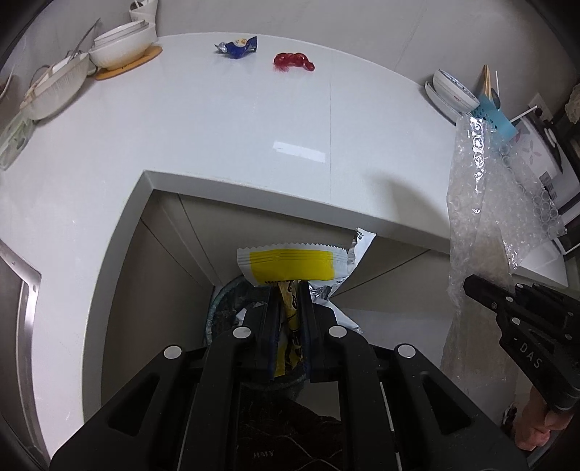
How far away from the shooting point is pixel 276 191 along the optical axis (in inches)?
8.41

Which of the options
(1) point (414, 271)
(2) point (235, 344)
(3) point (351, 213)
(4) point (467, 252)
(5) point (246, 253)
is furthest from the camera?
(1) point (414, 271)

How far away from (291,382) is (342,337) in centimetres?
45.3

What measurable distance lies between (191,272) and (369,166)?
47.9 centimetres

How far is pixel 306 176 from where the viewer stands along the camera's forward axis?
0.23 meters

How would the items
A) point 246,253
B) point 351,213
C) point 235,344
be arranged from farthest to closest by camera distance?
point 351,213, point 246,253, point 235,344

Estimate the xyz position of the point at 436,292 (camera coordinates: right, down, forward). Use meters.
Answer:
(0.426, 0.156, 0.522)

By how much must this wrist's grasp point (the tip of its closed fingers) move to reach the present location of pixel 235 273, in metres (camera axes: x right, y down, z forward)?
(-0.145, 0.061, 0.464)

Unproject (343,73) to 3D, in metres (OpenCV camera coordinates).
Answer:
(0.117, -0.350, 0.369)

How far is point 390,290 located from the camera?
0.54 metres

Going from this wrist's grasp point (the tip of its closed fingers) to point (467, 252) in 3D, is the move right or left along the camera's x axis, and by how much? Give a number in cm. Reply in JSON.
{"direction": "right", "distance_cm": 13.7}

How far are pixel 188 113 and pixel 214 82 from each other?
9.7 centimetres

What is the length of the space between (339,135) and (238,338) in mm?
273

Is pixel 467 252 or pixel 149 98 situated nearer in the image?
pixel 467 252

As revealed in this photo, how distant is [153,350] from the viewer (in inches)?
12.53

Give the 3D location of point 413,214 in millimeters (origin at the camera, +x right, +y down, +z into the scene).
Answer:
(150, -28, 237)

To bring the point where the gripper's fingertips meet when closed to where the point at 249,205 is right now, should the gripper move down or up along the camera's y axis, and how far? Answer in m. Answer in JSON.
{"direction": "up", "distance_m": 0.071}

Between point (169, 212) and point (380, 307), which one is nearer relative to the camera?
point (169, 212)

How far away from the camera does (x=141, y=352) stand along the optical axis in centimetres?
27.0

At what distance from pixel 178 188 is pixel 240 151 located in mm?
80

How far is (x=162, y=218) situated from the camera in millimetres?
316

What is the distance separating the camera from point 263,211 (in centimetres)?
28.5

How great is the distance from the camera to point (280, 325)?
0.296ft

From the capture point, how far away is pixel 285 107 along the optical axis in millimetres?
273

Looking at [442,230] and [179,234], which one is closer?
[442,230]

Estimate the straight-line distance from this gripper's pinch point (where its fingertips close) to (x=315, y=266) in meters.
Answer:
0.04

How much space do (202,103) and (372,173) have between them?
0.814ft
